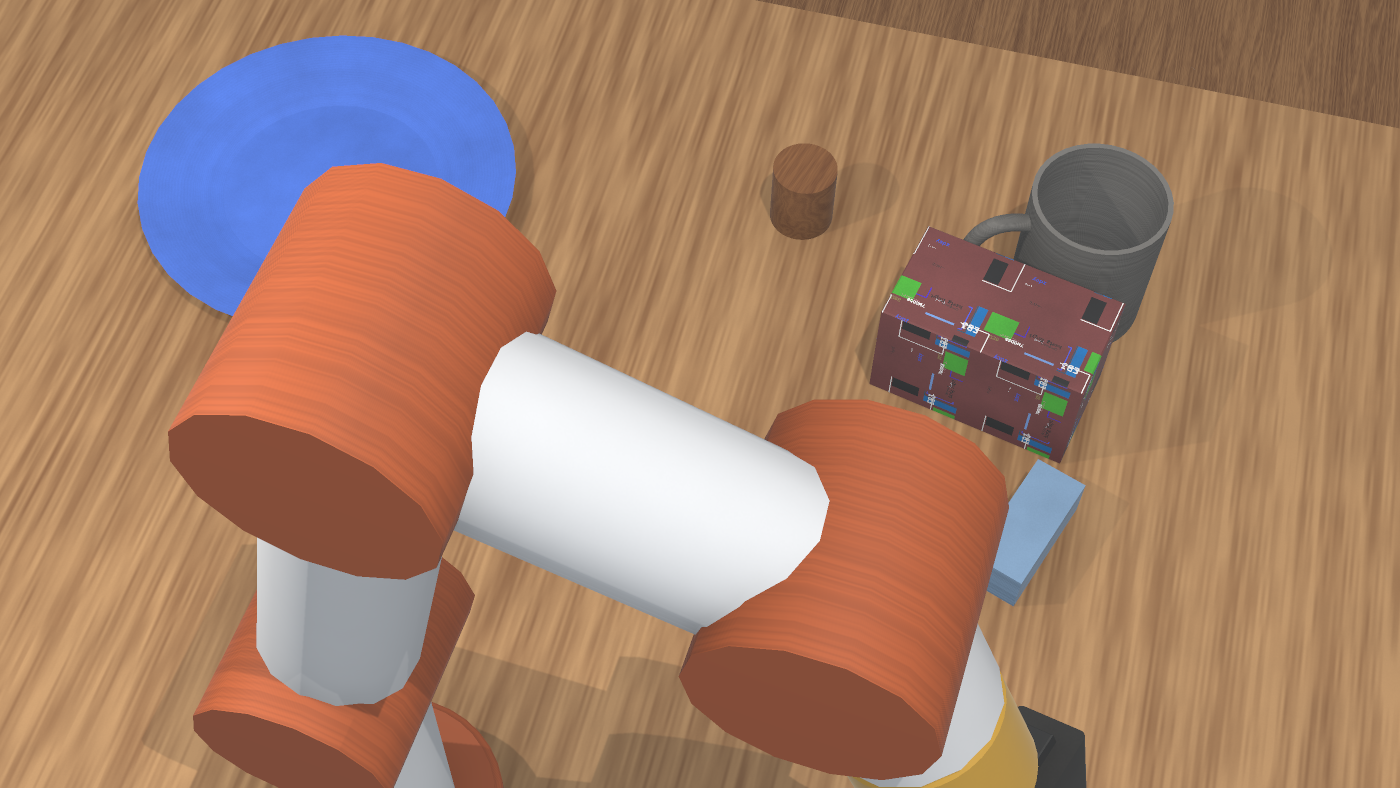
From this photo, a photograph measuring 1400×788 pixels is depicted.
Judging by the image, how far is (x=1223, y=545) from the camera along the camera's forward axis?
3.362 feet

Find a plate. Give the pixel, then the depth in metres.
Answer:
[293,134], 1.167 metres

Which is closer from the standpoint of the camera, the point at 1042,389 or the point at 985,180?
the point at 1042,389

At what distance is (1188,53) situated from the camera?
240.5 centimetres

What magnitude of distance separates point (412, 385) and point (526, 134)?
0.680 metres

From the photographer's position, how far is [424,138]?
1.166 metres

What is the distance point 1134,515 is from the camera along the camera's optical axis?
103.4cm

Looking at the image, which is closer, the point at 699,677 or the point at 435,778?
the point at 699,677

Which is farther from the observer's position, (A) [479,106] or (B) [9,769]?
(A) [479,106]

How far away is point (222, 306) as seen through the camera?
3.552 feet

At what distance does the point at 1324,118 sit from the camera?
3.904 feet

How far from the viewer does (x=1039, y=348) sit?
3.293 feet

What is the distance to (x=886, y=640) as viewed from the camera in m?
0.553

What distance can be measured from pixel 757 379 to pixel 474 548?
0.627ft

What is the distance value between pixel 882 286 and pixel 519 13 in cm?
31.5

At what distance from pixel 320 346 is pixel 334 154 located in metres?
0.673

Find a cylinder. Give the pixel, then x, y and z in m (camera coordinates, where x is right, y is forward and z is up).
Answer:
[803,191], at (0.061, 1.096, 0.119)

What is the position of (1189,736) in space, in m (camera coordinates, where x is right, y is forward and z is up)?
(0.252, 0.965, -0.177)

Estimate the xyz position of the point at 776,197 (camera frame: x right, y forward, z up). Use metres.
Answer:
(0.045, 1.114, 0.117)
